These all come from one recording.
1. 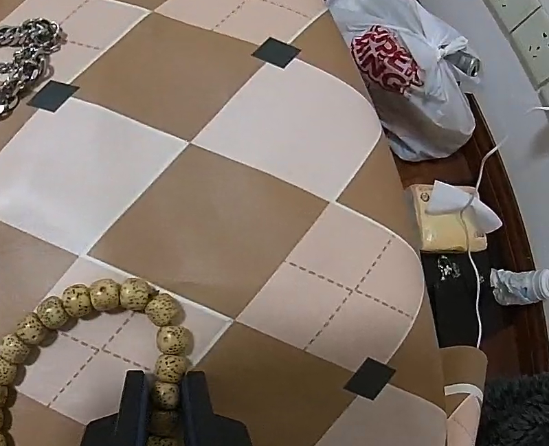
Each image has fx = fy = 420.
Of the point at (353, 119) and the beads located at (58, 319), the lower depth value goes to the beads located at (58, 319).
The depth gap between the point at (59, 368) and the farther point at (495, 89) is 50.1 centimeters.
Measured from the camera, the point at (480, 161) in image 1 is 67.9 centimeters away.
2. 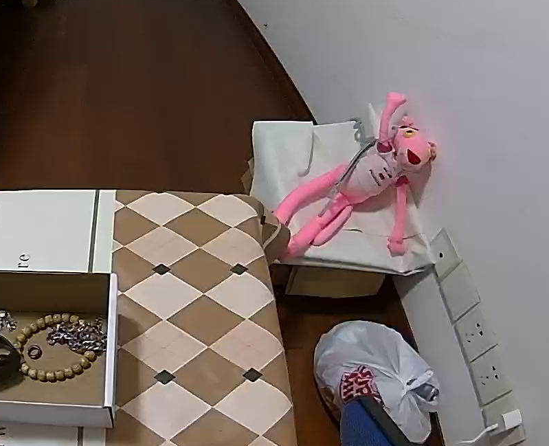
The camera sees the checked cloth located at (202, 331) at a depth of 40.1 centimeters.
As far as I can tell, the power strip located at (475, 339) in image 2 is 73.3 centimeters from the camera.
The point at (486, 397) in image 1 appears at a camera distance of 22.9 centimeters.
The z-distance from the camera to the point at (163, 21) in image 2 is 186.9 centimeters.
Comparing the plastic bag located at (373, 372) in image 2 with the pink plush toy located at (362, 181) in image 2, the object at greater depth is the pink plush toy.
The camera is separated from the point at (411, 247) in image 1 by 15.0 centimeters.
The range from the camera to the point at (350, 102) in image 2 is 116.4 centimeters.
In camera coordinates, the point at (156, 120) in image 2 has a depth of 132.1 centimeters.
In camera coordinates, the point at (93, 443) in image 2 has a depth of 30.1 centimeters.
